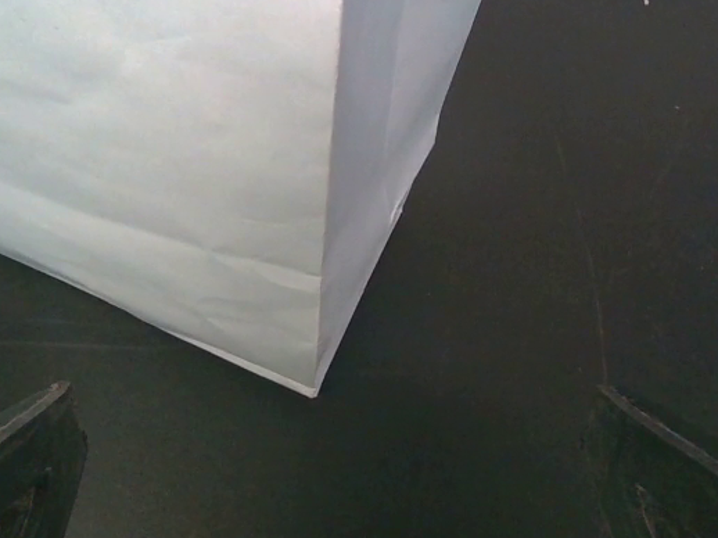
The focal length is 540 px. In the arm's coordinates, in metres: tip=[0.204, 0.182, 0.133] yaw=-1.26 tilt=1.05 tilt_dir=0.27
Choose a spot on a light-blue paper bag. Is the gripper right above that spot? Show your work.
Light-blue paper bag: pixel (157, 104)
Spot straight below the gripper: (306, 513)
Error right in the picture: about -0.037 m
Error up in the picture: about 0.058 m
Picture right, in the arm's axes = (cos(yaw), sin(yaw)) = (cos(-1.26), sin(-1.26)) = (0.306, -0.952)
Picture up, in the arm's axes = (-sin(yaw), cos(yaw)) = (0.952, 0.306)
Move = error right * picture right + error up * picture up = -0.037 * (0.306, -0.952) + 0.058 * (0.952, 0.306) = (0.044, 0.053) m
Goal = tip + move = (0.204, 0.182) + (0.044, 0.053) = (0.248, 0.235) m
Length of the move = sqrt(0.044^2 + 0.053^2) = 0.069 m
Lined up (within 0.02 m)? 0.069 >= 0.02, so no
